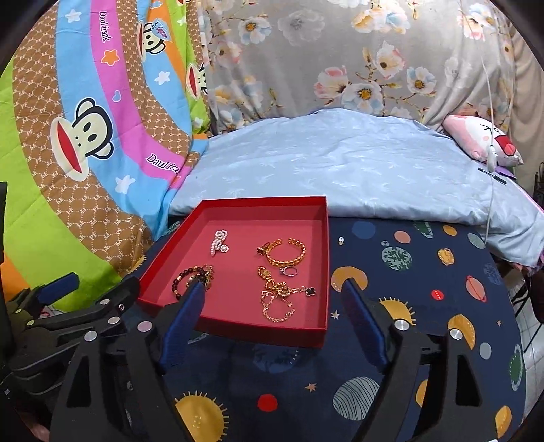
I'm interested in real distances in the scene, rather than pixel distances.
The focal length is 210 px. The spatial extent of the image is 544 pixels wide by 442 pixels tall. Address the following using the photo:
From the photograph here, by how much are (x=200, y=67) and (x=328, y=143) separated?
70.8 cm

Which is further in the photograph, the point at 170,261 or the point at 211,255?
the point at 211,255

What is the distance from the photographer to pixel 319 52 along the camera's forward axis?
71.3 cm

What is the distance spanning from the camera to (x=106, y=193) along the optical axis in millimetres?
363

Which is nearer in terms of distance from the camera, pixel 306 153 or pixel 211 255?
pixel 211 255

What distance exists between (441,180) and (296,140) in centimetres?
51.5

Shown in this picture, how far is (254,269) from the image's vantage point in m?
0.30

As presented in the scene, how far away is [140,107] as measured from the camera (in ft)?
1.61

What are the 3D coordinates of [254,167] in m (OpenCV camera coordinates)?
(-0.049, -0.159, 0.530)

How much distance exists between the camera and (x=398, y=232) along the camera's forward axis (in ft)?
1.06

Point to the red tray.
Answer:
[323,265]

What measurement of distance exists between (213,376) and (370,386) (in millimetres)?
162

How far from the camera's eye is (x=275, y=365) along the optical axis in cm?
18.4

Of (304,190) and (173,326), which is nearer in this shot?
(173,326)

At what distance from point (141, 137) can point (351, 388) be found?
0.73 m

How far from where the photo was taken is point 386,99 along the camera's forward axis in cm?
79.5

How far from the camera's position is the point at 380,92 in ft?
2.56

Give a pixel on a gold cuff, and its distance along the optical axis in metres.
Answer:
(286, 253), 0.321 metres

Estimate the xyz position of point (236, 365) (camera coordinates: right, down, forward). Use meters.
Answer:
(-0.039, 0.145, 0.188)

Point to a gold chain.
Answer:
(281, 299)

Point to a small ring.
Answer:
(289,271)
